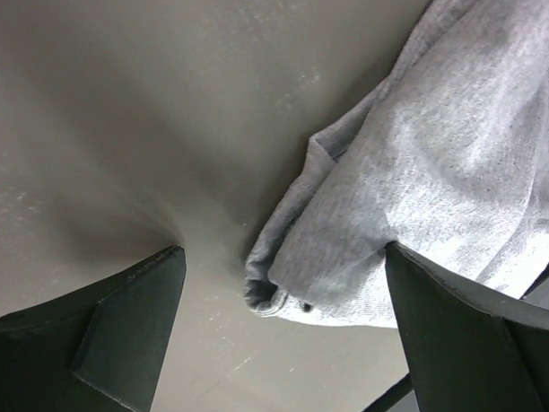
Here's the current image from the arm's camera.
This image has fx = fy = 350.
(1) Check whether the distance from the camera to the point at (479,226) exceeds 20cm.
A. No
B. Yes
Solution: A
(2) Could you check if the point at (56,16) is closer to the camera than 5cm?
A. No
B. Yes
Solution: A
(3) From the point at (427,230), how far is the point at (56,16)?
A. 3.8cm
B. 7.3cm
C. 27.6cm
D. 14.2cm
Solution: D
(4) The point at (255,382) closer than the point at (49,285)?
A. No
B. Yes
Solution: A
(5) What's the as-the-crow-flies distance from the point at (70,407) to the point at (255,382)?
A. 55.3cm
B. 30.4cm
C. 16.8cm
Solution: C
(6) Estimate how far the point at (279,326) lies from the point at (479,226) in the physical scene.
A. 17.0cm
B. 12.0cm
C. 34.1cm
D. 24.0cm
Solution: B
